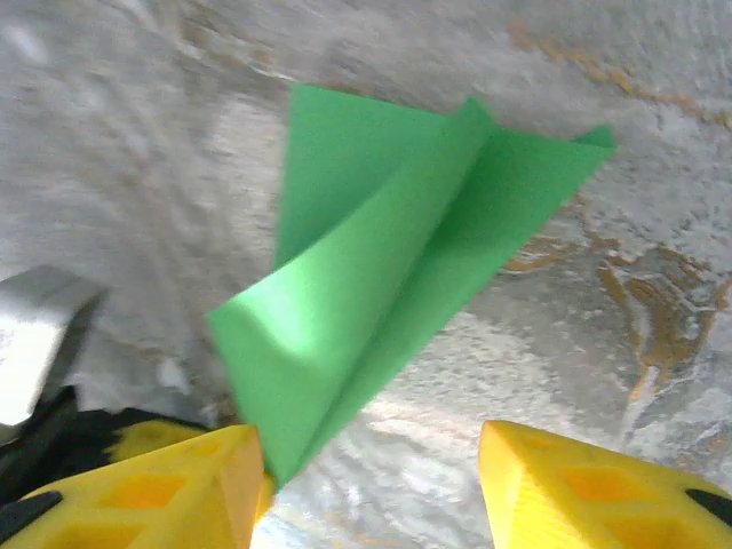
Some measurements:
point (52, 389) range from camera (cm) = 15.6
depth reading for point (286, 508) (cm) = 19.0
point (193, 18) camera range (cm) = 16.0
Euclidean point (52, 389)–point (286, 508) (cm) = 10.3
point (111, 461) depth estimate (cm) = 15.8
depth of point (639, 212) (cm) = 10.4
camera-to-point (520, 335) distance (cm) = 12.4
